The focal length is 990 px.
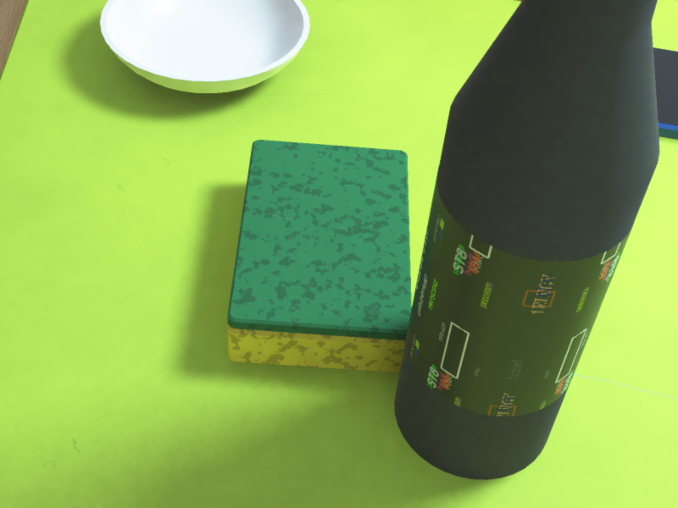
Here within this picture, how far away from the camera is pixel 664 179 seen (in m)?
0.48

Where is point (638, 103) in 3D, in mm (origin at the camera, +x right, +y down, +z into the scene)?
(77, -39, 253)

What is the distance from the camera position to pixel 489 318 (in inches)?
11.68

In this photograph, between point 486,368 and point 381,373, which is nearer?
point 486,368

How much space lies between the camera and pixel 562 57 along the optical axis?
0.24m

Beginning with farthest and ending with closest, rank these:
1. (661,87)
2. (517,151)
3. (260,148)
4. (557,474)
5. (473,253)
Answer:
(661,87) > (260,148) > (557,474) > (473,253) > (517,151)

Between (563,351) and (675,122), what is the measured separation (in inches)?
9.42

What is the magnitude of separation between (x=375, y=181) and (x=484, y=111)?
16.6 centimetres

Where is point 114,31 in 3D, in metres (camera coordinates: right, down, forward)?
(-0.115, -0.114, 0.506)

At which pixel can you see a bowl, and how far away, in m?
(205, 40), 0.532 m

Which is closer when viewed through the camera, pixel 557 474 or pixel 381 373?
pixel 557 474

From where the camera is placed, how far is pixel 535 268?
0.28 m

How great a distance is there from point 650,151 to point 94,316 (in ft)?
0.76

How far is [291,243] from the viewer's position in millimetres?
397

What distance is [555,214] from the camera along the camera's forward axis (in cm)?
26.3

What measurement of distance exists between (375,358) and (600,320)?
10.4cm

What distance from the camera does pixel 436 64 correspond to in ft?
1.76

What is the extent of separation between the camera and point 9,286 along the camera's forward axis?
40.5 cm
